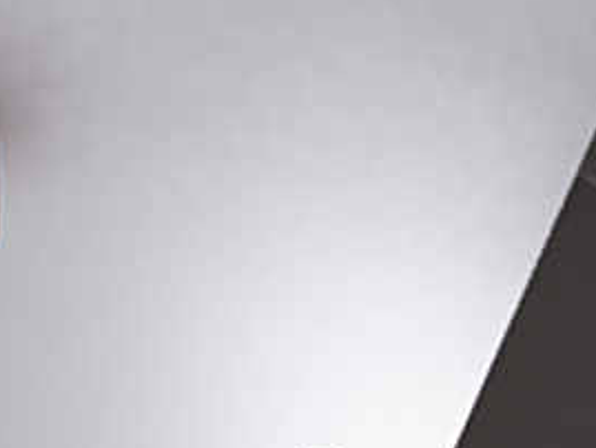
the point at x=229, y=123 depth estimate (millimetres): 400
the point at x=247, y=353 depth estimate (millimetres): 462
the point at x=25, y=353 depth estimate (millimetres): 434
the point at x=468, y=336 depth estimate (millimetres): 485
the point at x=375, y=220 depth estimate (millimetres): 441
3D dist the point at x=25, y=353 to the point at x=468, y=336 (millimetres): 243
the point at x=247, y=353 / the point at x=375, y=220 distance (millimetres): 102
